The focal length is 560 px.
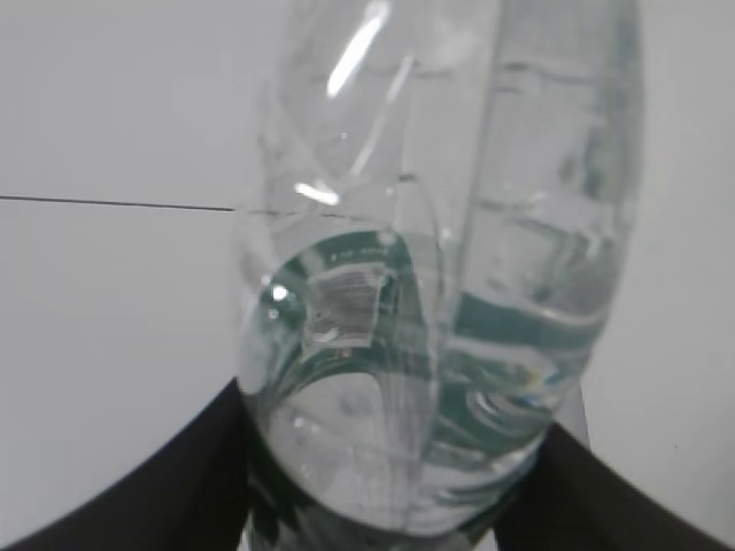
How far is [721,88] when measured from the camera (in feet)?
0.93

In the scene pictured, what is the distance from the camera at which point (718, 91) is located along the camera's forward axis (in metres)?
0.29

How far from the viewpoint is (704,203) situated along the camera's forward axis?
0.951ft

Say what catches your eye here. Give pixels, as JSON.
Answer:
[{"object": "clear bottle", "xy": [436, 287]}]

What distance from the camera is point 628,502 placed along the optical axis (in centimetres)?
7.7

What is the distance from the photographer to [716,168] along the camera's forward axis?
0.28 m

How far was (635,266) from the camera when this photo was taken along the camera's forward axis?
0.35 metres

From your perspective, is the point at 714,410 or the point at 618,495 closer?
the point at 618,495

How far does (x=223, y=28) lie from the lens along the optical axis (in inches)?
13.33

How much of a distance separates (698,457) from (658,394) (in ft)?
0.14

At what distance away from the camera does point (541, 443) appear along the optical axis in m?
0.09

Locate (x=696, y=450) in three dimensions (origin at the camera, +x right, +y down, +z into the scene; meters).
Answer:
(0.163, 0.096, 0.283)

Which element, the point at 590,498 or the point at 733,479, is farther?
the point at 733,479

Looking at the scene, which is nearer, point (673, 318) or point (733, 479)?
point (733, 479)

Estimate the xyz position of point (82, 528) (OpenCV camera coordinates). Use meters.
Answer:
(-0.034, 0.032, 0.068)

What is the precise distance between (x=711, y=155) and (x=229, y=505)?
0.29 m

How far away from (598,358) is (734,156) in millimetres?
168
